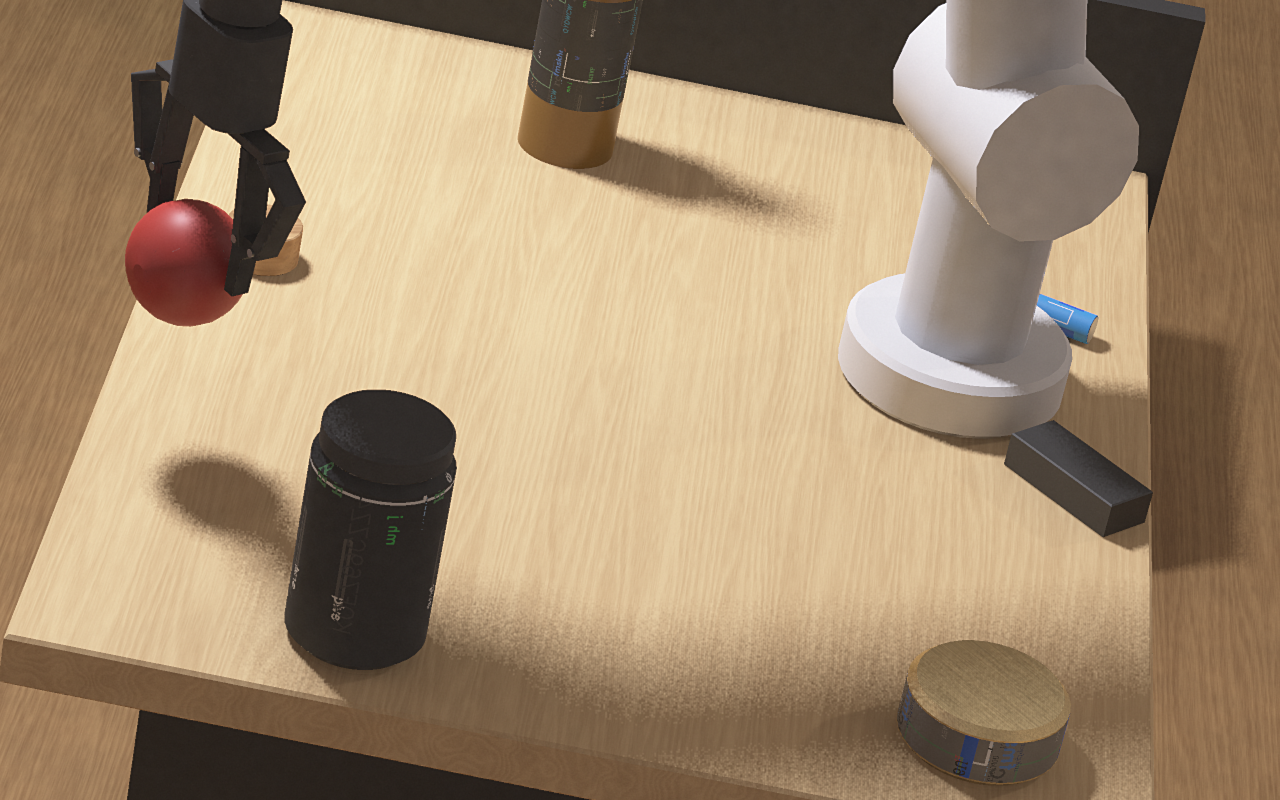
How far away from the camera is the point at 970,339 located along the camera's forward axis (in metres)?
2.489

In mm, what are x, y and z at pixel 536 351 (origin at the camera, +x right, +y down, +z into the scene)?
(-59, -28, 2493)

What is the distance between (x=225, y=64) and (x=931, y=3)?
68.8cm

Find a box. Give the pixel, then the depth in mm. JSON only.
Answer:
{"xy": [1078, 478], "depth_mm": 2436}

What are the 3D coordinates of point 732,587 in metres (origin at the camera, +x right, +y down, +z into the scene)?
(0.049, 0.100, 2.323)

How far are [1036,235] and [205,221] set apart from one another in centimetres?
47.6

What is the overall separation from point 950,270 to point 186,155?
185.5 centimetres

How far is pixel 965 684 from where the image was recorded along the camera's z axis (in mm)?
2221

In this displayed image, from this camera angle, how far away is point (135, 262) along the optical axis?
227.9 centimetres

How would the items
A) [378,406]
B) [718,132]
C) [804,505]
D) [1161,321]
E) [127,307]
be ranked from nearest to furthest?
[378,406] < [804,505] < [718,132] < [127,307] < [1161,321]

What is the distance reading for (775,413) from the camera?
8.141ft

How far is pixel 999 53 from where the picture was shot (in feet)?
7.839

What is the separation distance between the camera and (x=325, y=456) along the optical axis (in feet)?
7.066

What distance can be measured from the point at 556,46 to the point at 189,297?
0.448m

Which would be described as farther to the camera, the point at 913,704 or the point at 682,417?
the point at 682,417

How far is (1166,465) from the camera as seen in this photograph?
13.266 ft

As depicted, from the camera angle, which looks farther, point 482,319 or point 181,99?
point 482,319

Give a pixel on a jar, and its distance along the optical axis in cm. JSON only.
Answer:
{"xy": [371, 529], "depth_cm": 214.9}

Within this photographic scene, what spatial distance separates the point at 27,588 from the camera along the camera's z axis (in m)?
2.211
